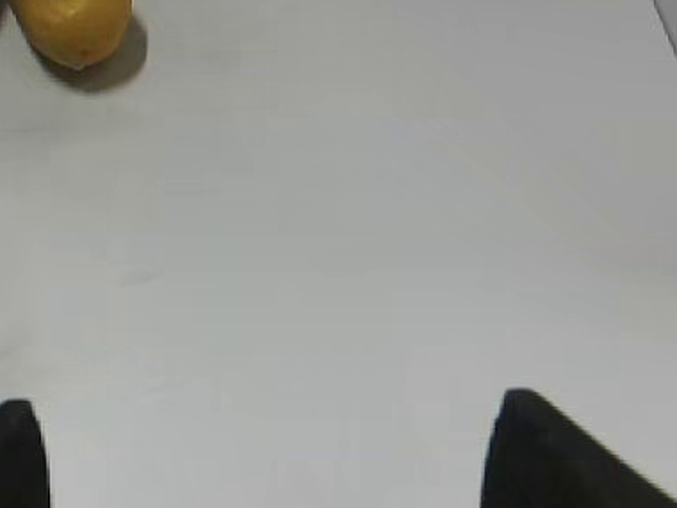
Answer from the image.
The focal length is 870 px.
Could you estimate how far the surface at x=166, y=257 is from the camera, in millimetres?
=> Estimated at 434 millimetres.
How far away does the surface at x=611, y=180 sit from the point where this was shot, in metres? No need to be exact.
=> Maybe 0.49 metres.
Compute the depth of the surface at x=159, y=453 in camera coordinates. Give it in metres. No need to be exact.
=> Roughly 0.37 metres.
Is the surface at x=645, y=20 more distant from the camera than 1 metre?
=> no
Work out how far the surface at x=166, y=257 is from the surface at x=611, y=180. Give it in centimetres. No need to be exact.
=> ~25 centimetres
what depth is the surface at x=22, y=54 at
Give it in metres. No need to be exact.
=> Estimated at 0.52 metres.
